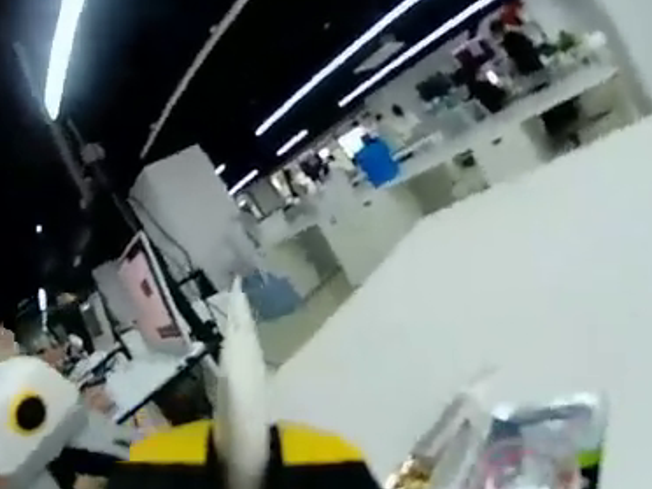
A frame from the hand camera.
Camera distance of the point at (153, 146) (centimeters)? 439.0 centimeters
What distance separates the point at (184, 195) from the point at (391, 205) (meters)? 2.954 meters
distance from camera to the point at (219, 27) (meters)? 2.504 meters
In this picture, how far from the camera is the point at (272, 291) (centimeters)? 360.3 centimeters
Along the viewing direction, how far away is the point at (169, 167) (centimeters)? 451.4 centimeters
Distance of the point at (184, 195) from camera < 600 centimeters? yes
